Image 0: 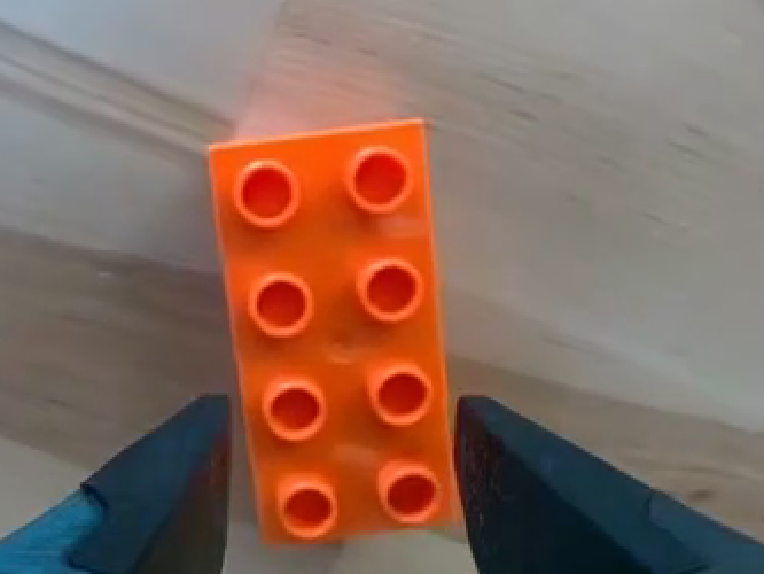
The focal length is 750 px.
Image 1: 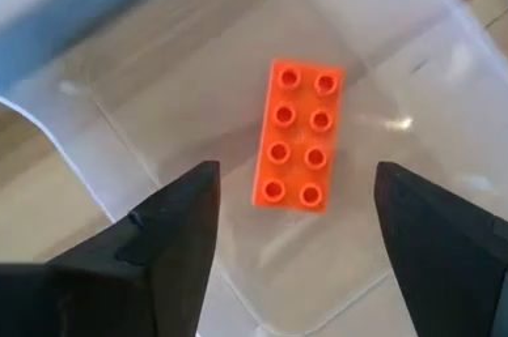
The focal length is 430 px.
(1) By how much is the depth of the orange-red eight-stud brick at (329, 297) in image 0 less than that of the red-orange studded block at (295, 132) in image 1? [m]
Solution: 0.074
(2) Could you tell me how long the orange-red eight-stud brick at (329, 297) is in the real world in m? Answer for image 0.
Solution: 0.060
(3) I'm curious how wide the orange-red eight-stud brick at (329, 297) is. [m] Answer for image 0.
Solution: 0.031
